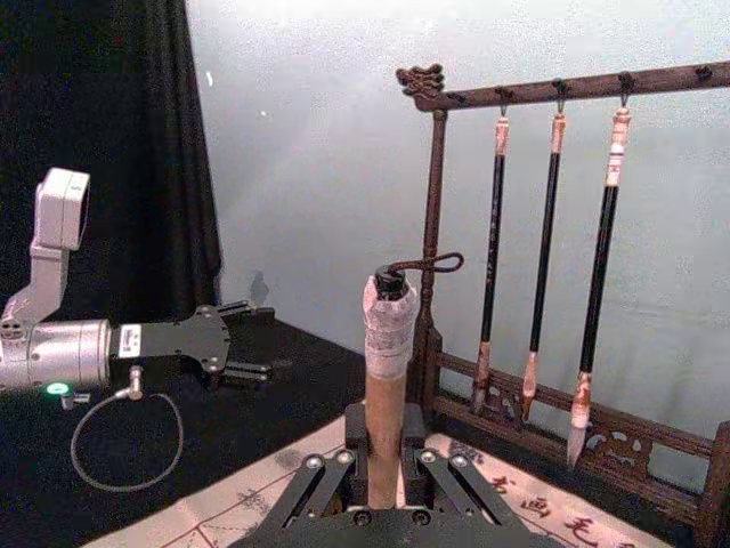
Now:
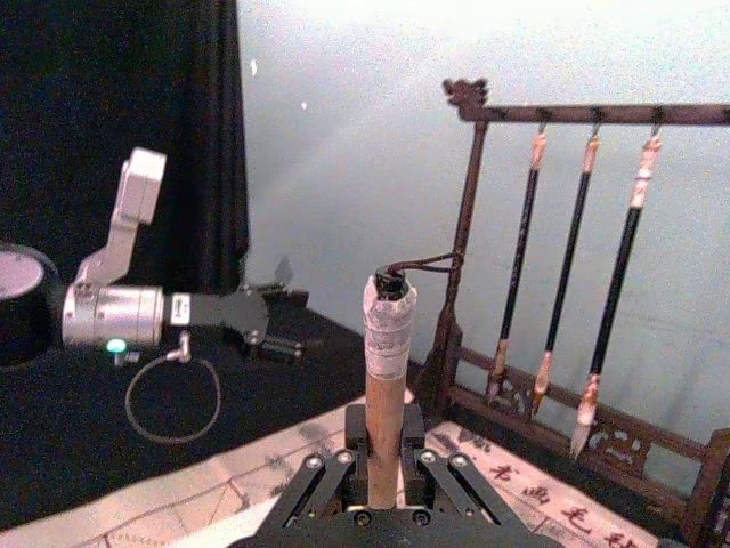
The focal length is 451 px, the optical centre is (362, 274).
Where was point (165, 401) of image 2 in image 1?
[129, 440]
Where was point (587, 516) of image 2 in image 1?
[592, 527]
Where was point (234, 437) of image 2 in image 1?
[203, 475]
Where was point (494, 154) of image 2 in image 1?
[460, 146]
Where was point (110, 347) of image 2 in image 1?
[51, 391]
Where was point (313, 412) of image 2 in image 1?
[290, 438]
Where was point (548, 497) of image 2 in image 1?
[548, 508]
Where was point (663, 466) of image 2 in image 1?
[668, 466]
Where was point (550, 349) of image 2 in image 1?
[535, 349]
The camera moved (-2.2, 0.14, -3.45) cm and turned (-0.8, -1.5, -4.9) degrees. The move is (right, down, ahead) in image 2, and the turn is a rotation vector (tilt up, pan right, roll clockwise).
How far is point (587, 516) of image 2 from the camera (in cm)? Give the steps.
Match in image 1: (592, 527)
Lens distortion: small
Corrected for the turn = (592, 527) rotated by (0.8, 1.5, 4.9) degrees = (583, 541)
Parallax in y = 541 - 516 = 25 px
Pixels from centre = 541 - 274 = 267 px
Depth = (focal length * move down - pixels from centre * move ahead) / parallax = (451 * 0.14 - 267 * (-3.45)) / 25 = (63.14 - (-921.15)) / 25 = 984.29 / 25 = 39.4 cm
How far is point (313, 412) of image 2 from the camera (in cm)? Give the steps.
Match in image 1: (290, 438)
Lens distortion: small
Corrected for the turn = (290, 438) rotated by (0.8, 1.5, 4.9) degrees = (289, 424)
Parallax in x = 289 - 313 = -24 px
Pixels from centre = 289 - 362 = -73 px
Depth = (focal length * move right - pixels from centre * move ahead) / parallax = (451 * (-2.2) - (-73) * (-3.45)) / (-24) = (-992.2 - 251.85) / (-24) = -1244.05 / (-24) = 51.8 cm
